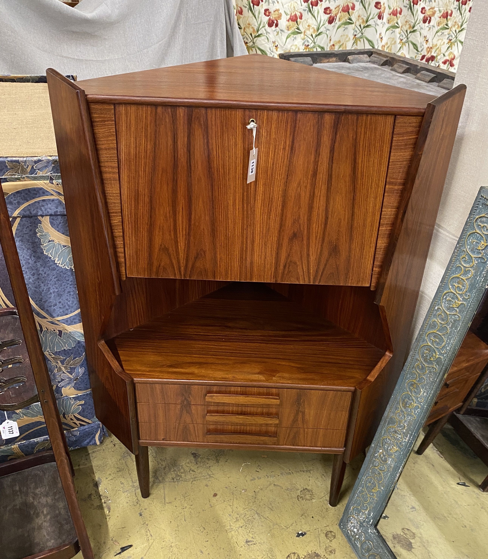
Would a 0.4 metres slot accommodate the teak corner cocktail cabinet widthwise? Answer: No.
What is the distance between the teak corner cocktail cabinet seen at (252,250) and the triangular cabinet top seen at (257,88), measured point to point? Roughly is fine. Answer: Straight line: 0.4 metres.
What length does the triangular cabinet top have? Roughly is fine. Answer: I'd say 0.9 metres.
